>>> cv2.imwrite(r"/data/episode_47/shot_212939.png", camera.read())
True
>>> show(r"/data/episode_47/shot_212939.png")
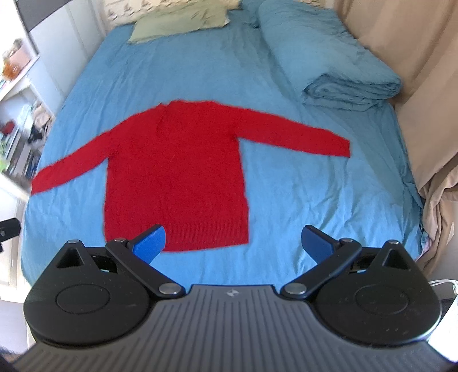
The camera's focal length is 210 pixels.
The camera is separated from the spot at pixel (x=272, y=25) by 37.8 in.
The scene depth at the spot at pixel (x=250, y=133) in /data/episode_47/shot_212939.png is 28.5 in.
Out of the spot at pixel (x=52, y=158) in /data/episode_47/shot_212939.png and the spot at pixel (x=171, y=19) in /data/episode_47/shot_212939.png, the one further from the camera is the spot at pixel (x=171, y=19) in /data/episode_47/shot_212939.png.
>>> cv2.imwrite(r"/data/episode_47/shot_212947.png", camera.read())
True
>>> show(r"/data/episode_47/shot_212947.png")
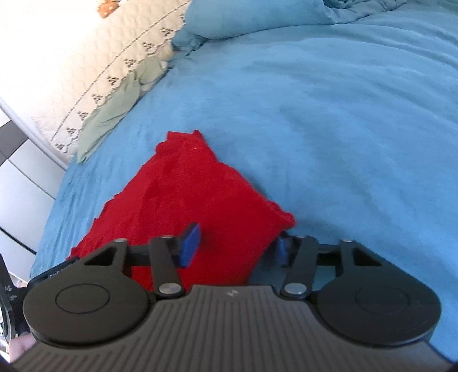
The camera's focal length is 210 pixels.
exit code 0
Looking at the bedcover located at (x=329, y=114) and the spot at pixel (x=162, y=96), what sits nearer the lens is the bedcover located at (x=329, y=114).
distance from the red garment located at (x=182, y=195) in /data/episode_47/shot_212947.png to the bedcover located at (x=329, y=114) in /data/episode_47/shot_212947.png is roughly 5.6 in
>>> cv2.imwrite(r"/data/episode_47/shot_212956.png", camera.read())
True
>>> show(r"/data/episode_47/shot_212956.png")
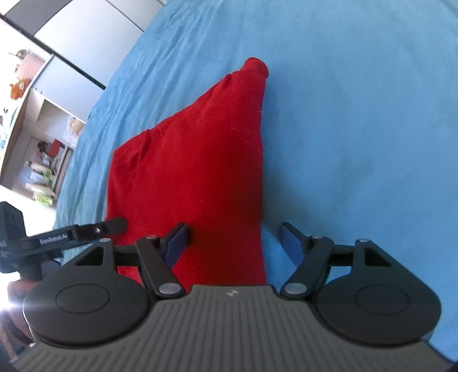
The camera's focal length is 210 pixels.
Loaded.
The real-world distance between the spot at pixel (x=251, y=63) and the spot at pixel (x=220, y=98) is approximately 2.1 in.
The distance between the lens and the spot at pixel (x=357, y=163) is 5.3 in.
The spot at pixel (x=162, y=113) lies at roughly 12.6 in from the camera.
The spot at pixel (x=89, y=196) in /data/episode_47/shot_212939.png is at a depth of 24.4 in.
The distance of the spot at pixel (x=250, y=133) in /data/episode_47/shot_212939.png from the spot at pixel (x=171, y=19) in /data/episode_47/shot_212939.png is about 45.8 in.
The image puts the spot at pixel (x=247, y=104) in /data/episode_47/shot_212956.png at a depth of 6.1 in.
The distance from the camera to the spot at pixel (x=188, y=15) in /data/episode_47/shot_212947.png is 27.5 in.
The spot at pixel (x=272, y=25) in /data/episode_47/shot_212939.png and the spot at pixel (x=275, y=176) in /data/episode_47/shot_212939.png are 37.0 in apart.
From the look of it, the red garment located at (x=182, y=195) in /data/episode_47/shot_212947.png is 7.0 in from the camera.
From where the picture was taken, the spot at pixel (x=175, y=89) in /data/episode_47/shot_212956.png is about 13.1 in away.
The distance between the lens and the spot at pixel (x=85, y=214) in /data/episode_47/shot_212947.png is 16.5 in.
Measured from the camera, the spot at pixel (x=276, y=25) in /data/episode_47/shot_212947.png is 14.9 in away.
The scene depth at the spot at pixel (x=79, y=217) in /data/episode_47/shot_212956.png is 14.3 in.
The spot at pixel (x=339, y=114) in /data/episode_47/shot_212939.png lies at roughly 31.1 in from the camera.
